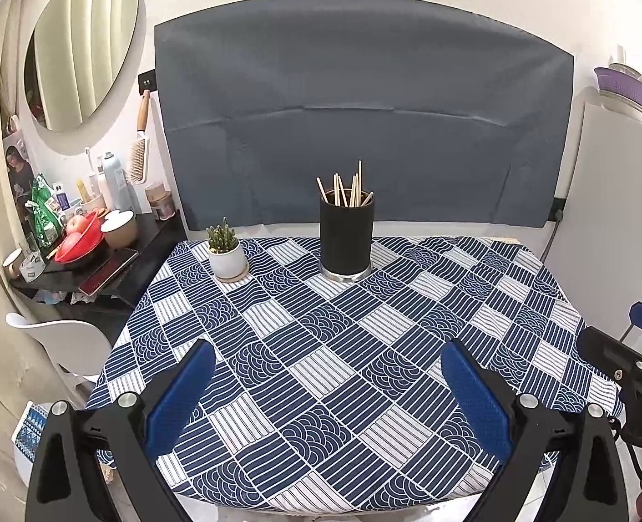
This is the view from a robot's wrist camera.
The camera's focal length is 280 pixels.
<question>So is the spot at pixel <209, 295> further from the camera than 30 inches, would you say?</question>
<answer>No</answer>
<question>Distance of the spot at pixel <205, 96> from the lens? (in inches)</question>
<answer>22.0 inches</answer>
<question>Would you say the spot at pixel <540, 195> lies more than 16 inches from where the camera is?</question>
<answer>Yes</answer>
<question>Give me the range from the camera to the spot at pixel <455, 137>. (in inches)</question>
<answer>23.9 inches</answer>
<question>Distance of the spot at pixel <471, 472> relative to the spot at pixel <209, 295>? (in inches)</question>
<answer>22.0 inches</answer>
